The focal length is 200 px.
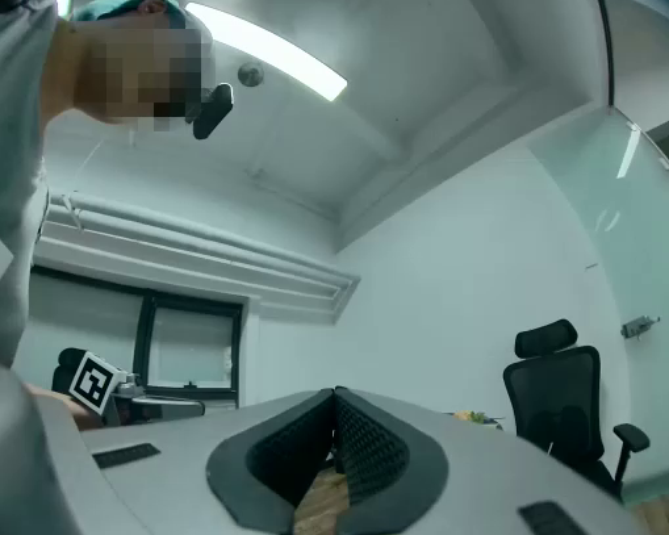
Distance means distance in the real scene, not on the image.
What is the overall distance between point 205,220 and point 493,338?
100.22 inches

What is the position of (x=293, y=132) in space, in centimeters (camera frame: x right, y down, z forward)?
(-44.0, -147.2, 194.5)

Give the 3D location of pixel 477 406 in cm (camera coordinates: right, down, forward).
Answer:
(94.8, 90.0, 95.1)

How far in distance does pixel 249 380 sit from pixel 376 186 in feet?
8.517

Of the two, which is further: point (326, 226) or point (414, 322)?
point (326, 226)

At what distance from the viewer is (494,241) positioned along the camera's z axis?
3.879ft

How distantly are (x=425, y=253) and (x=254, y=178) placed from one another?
6.841 feet

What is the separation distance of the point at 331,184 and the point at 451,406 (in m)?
2.707

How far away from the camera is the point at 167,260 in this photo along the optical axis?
135.0cm

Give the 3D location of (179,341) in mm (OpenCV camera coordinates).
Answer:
(-1402, 634, 1456)

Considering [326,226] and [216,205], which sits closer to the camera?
[216,205]

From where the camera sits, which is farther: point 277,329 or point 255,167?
point 255,167

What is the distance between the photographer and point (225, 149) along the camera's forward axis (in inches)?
78.08

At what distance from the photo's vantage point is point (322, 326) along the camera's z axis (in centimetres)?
219.2

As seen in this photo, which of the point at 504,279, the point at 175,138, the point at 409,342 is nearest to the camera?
the point at 504,279

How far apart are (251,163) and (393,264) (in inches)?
78.79

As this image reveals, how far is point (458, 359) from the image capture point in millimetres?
1171

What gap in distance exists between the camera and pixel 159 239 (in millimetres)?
1182

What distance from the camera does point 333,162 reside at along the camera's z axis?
91.37 inches

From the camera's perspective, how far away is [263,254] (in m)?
1.551

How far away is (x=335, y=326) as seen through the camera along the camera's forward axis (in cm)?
224.4

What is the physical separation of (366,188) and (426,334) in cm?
203.3

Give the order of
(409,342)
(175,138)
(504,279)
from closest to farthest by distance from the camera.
(504,279), (409,342), (175,138)
